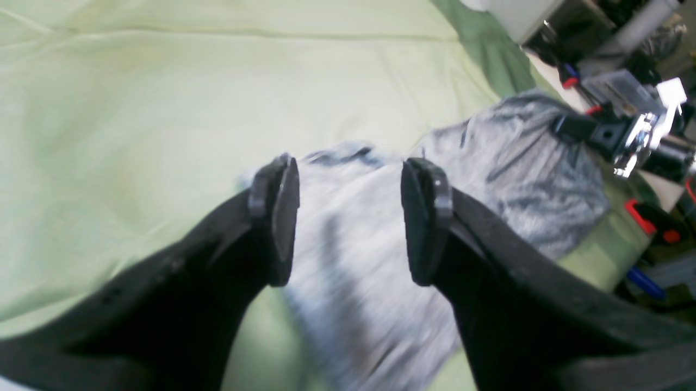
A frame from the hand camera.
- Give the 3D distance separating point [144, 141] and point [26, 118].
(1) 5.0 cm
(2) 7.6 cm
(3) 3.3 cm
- (2)
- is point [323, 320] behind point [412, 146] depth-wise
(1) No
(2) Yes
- (1)
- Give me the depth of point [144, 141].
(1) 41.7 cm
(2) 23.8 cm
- (2)
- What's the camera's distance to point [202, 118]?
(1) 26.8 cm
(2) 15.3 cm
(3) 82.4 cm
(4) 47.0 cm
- (1)
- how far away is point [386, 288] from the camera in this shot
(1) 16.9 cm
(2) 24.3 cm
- (2)
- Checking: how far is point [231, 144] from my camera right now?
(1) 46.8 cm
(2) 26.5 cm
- (2)
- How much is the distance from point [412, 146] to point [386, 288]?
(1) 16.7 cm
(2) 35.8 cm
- (1)
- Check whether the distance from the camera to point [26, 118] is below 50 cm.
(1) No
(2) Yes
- (2)
